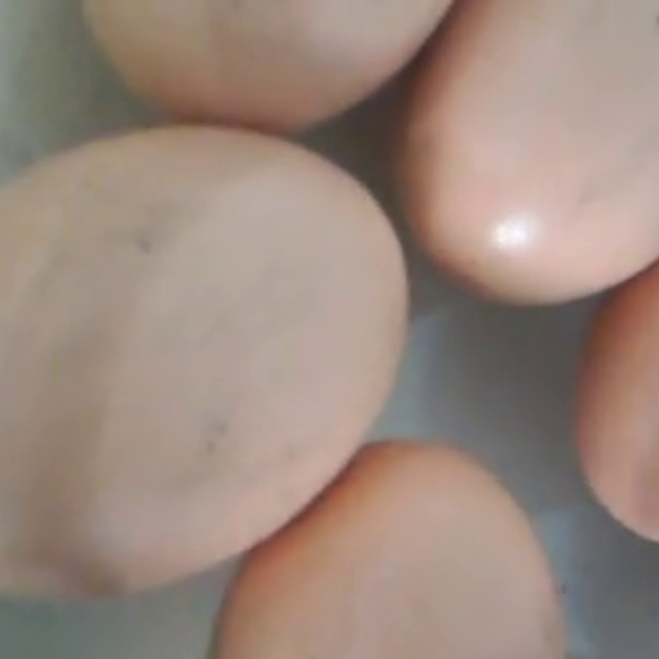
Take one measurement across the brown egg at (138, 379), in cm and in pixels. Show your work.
Actual span ≈ 4.0 cm
Edge pixels: (16, 179), (241, 548)
Span in pixels = √((241 - 16)² + (548 - 179)²) = 432 px
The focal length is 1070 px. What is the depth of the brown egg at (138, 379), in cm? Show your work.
Distance from the camera = focal length · actual span / span in pixels = 1070 · 4.0 / 432 = 9.9 cm
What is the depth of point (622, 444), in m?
0.143
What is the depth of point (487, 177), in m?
0.124
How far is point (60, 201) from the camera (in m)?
0.096
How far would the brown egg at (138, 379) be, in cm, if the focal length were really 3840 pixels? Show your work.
Distance from the camera = focal length · actual span / span in pixels = 3840 · 4.0 / 432 = 35.6 cm
